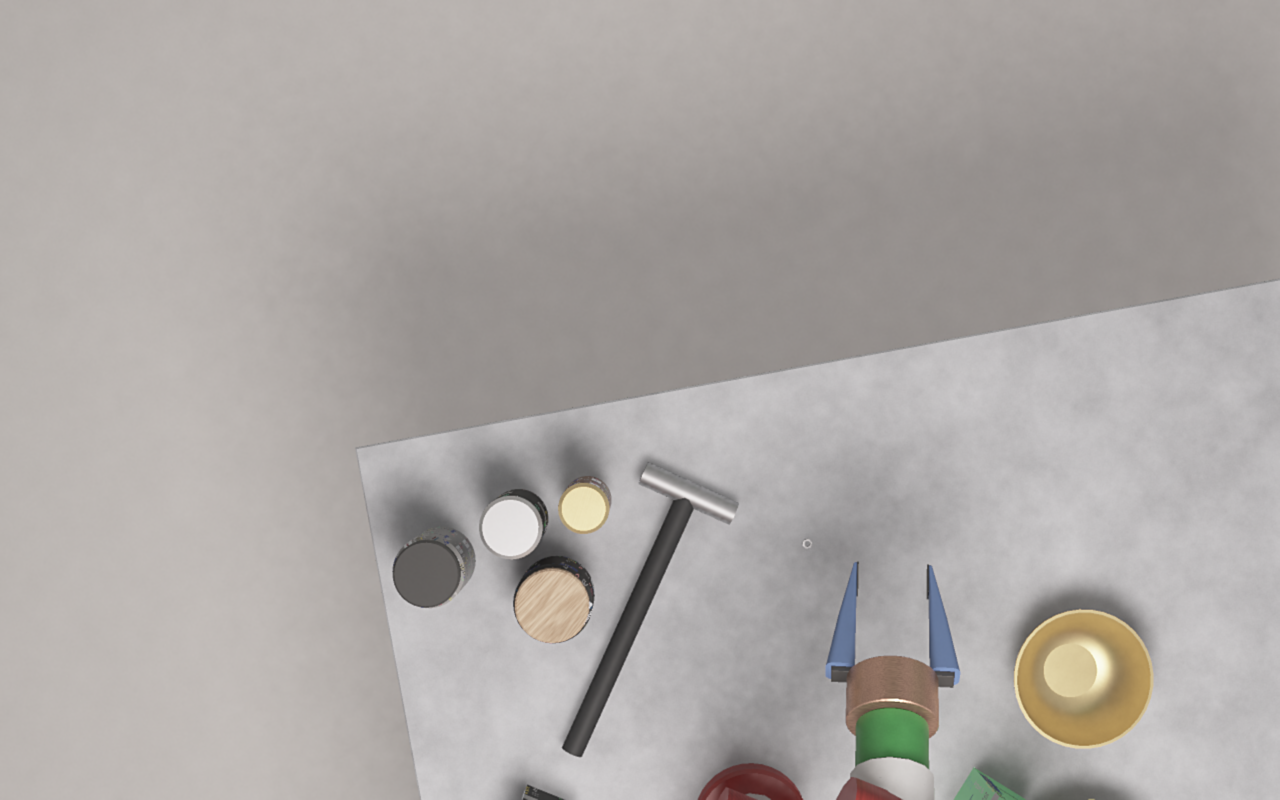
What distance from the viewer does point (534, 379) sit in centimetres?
273.3

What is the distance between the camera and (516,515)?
66.77 inches

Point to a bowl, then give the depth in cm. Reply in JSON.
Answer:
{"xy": [1083, 679], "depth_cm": 181.6}

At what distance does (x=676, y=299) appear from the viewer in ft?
8.961

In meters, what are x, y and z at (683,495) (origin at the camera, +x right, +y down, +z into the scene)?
(0.048, 0.105, 1.792)

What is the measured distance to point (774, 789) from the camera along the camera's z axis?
5.859ft

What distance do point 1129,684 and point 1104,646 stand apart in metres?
0.048

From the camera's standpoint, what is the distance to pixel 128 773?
273.9 centimetres

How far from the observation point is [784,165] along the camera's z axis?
8.954ft

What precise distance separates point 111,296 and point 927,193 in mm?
1372

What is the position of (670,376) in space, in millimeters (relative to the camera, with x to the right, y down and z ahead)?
(51, -39, 2733)

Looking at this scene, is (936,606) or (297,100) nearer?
(936,606)

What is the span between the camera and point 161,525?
2735mm

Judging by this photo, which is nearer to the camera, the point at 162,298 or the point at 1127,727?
the point at 1127,727

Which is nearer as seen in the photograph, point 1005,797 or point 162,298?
point 1005,797

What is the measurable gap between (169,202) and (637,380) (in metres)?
0.835

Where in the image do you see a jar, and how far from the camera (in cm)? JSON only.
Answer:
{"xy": [433, 567], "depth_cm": 167.8}

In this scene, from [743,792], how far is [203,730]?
4.194 ft

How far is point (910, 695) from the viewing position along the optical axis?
4.745ft
